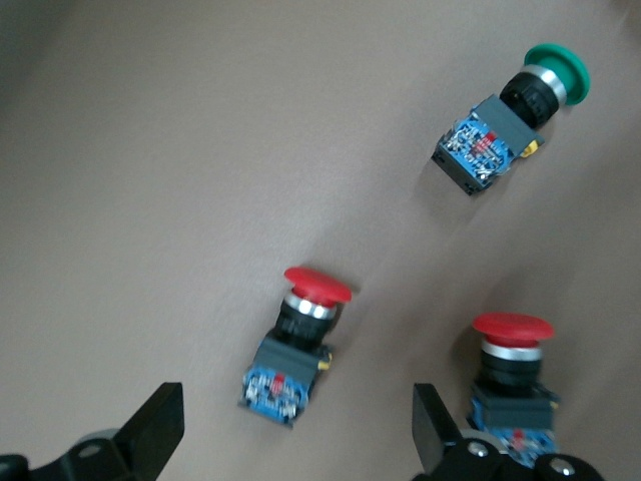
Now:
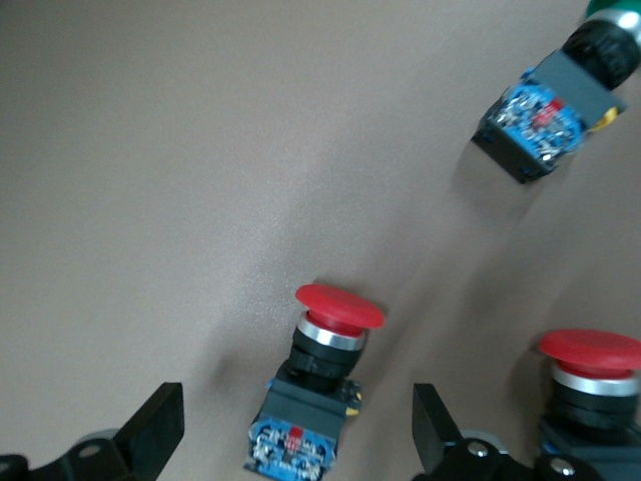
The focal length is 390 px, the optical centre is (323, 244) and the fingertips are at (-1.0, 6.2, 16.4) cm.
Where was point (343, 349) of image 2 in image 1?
[318, 318]
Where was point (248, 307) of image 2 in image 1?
[247, 283]
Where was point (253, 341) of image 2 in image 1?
[250, 310]
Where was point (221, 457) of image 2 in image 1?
[220, 399]
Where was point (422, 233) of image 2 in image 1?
[388, 231]
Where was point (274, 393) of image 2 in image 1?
[264, 349]
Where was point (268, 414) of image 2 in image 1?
[259, 364]
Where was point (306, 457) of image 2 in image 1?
[286, 398]
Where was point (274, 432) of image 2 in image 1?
[263, 378]
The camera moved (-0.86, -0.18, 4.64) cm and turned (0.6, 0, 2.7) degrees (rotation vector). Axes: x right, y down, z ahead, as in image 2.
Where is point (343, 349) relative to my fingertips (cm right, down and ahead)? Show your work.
Same point in image 1: (318, 318)
Lens distortion: small
With the camera's turn undone = (318, 318) rotated by (-0.6, 0, -2.7) degrees = (322, 322)
Shift in y = 322 − 349 = -27 px
Pixels from centre = 322 − 244 = 78 px
Depth = (focal length × move down − pixels from centre × move ahead) / shift = (390 × (-0.18) − 78 × 4.64) / (-27) = (-70.2 − 361.92) / (-27) = -432.12 / (-27) = 16.0 cm
Right of the camera = (x − centre x) × depth / focal length = (343 − 323) × 16.0 / 390 = 0.8 cm
Down from the camera = (y − centre y) × depth / focal length = (349 − 244) × 16.0 / 390 = 4.3 cm
Offset = (right, down, depth) − fingertips = (0.8, 4.3, 16.0) − (-1.0, 6.2, 16.4) = (1.8, -1.9, -0.4) cm
Between the fingers? no
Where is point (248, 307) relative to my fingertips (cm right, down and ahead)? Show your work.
Same point in image 1: (247, 283)
Lens distortion: small
With the camera's turn undone = (247, 283) rotated by (-0.6, 0, -2.7) degrees = (249, 291)
Shift in y = 291 − 307 = -16 px
Pixels from centre = 291 − 244 = 47 px
Depth = (focal length × move down − pixels from centre × move ahead) / shift = (390 × (-0.18) − 47 × 4.64) / (-16) = (-70.2 − 218.08) / (-16) = -288.28 / (-16) = 18.0 cm
Right of the camera = (x − centre x) × depth / focal length = (248 − 323) × 18.0 / 390 = -3.5 cm
Down from the camera = (y − centre y) × depth / focal length = (307 − 244) × 18.0 / 390 = 2.9 cm
Offset = (right, down, depth) − fingertips = (-3.5, 2.9, 18.0) − (-1.0, 6.2, 16.4) = (-2.5, -3.3, 1.6) cm
Between the fingers? no
